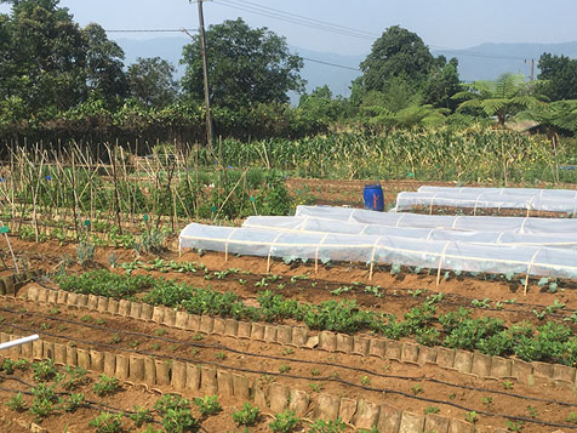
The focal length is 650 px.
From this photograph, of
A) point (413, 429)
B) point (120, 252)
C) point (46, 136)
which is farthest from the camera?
point (46, 136)

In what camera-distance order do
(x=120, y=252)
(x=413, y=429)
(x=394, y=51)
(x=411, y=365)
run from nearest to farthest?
(x=413, y=429)
(x=411, y=365)
(x=120, y=252)
(x=394, y=51)

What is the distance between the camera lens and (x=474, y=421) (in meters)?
4.14

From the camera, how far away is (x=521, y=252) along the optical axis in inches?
269

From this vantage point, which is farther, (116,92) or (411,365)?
(116,92)

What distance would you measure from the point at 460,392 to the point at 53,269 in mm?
5862

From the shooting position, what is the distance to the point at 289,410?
4.39 m

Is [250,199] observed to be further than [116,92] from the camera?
No

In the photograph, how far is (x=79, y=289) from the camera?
7.41m

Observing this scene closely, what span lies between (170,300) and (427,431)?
3466 millimetres

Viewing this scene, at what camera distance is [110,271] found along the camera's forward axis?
8208 mm

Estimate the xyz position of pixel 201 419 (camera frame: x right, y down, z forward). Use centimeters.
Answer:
(-60, 142, 455)

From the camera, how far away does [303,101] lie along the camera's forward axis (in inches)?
1324

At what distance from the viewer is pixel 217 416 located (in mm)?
4568

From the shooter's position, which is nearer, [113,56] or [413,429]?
[413,429]

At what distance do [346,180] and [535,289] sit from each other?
10420mm

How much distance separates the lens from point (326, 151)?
19.5 meters

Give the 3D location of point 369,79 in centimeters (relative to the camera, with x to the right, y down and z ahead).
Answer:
(563, -947, 4517)

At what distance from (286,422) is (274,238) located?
440cm

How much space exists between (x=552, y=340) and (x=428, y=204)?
7.08 metres

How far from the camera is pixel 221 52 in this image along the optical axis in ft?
108

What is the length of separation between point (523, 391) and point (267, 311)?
2.54 m

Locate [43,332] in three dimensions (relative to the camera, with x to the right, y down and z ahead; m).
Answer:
(-2.34, 1.12, 6.39)
